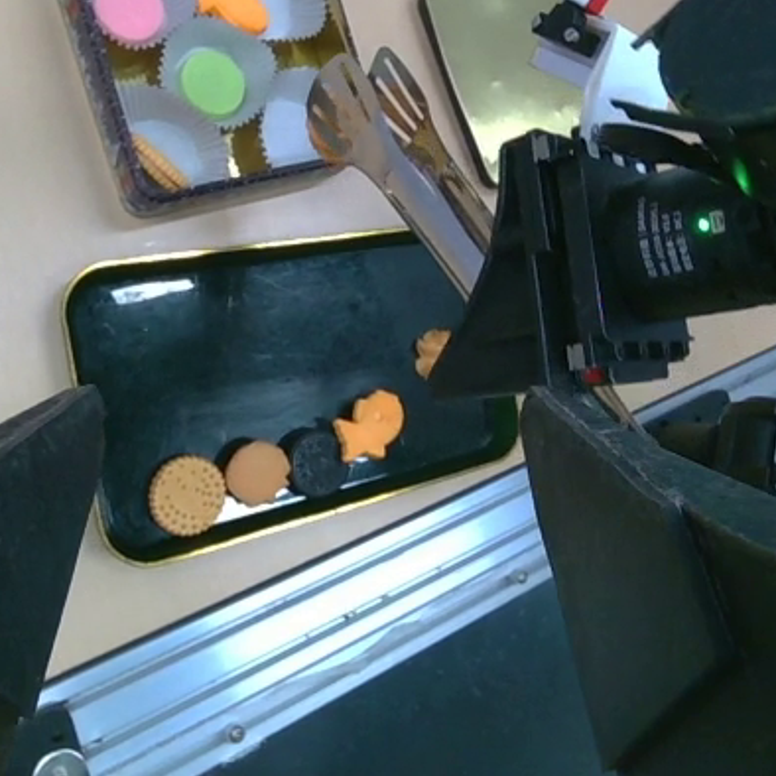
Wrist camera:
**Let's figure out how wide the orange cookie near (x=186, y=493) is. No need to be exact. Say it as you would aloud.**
five centimetres

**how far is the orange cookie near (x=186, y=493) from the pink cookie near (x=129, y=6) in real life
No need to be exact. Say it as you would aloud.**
thirty-one centimetres

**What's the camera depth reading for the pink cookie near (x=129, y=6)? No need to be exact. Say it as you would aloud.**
forty-eight centimetres

